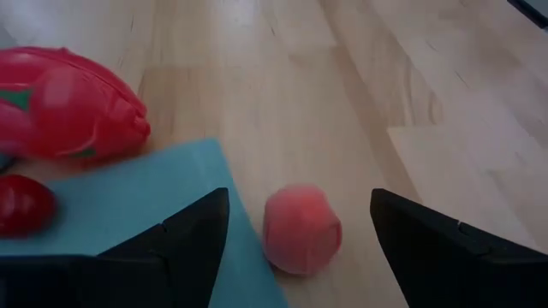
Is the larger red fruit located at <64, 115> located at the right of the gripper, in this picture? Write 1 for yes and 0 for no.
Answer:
0
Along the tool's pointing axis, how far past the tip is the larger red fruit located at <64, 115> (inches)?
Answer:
0.2 inches.
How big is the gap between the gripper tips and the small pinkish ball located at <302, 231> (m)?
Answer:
0.014 meters.
